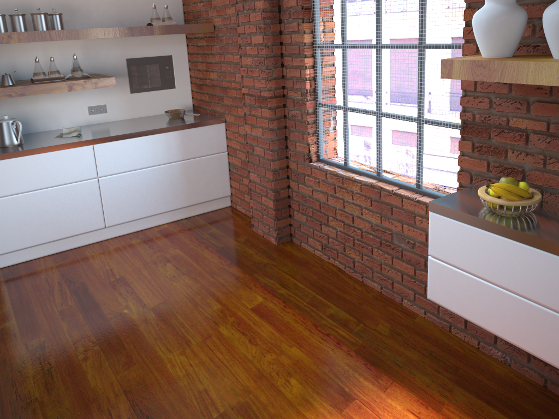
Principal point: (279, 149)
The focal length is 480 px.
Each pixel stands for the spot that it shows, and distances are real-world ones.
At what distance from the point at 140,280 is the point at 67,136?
4.63 feet

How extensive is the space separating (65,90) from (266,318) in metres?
2.29

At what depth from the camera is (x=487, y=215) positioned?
1.91 meters

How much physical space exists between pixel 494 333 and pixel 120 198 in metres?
3.03

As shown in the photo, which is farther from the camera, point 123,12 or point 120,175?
point 123,12

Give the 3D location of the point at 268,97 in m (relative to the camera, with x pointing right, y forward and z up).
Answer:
(-0.08, 3.47, 0.37)

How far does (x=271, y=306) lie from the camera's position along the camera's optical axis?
2910mm

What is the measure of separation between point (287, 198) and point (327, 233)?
1.61ft

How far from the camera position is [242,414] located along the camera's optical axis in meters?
2.11

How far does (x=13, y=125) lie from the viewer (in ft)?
12.0

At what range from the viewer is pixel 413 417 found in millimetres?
2038

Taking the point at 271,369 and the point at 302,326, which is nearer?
the point at 271,369

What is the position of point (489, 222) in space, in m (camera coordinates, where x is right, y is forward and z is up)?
(0.81, 1.85, -0.28)

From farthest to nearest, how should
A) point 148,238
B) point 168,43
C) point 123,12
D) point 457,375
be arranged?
1. point 168,43
2. point 123,12
3. point 148,238
4. point 457,375

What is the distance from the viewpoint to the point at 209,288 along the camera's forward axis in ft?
10.4

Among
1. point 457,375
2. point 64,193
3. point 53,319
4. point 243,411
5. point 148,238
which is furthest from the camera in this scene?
point 148,238

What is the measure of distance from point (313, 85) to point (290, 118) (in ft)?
1.13

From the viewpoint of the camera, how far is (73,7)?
13.8 feet

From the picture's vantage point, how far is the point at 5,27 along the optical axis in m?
3.58

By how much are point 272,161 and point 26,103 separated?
7.37ft

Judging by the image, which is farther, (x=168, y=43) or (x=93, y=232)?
(x=168, y=43)

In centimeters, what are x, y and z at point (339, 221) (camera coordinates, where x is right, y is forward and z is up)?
(40, 324, -49)

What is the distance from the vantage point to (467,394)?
2.15 metres
